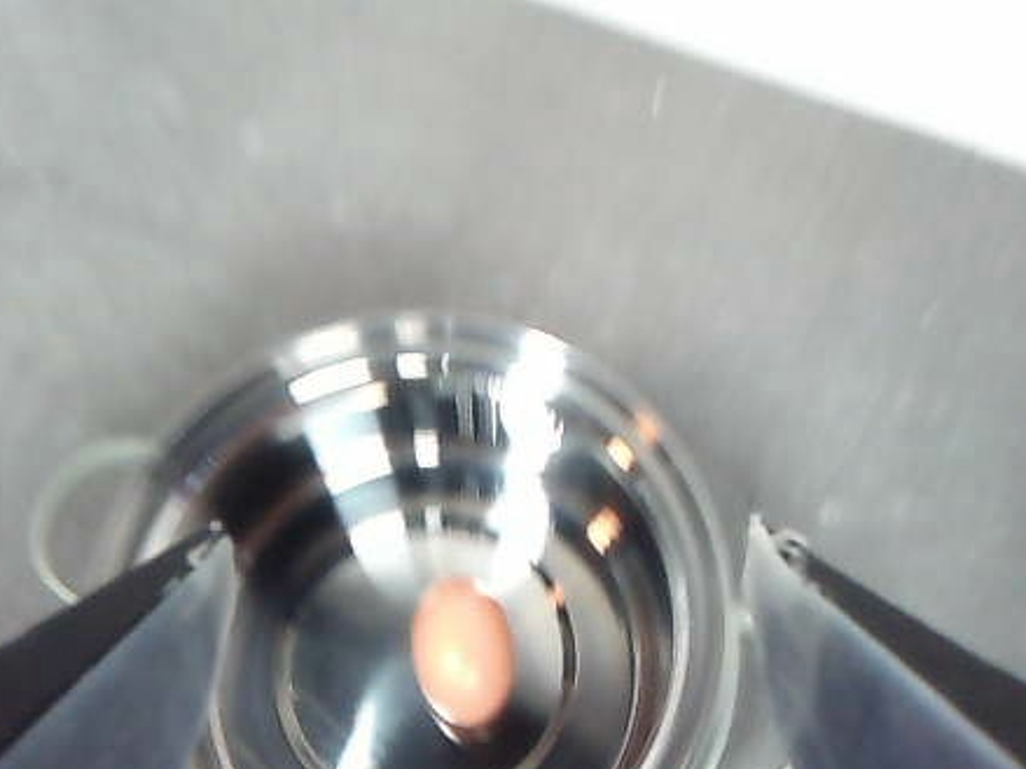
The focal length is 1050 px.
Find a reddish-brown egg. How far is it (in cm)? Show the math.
Position in the image: (463, 650)
Opposite edges: (465, 580), (465, 744)
Apparent span = 744 - 580 = 164 px
True span ≈ 6.6 cm
Distance = focal length × true span / apparent span = 1050 × 6.6 / 164 = 42.3 cm
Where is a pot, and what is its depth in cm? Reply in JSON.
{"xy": [442, 335], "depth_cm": 43.0}
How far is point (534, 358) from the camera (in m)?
0.421
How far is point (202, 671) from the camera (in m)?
0.112
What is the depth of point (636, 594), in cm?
43.2
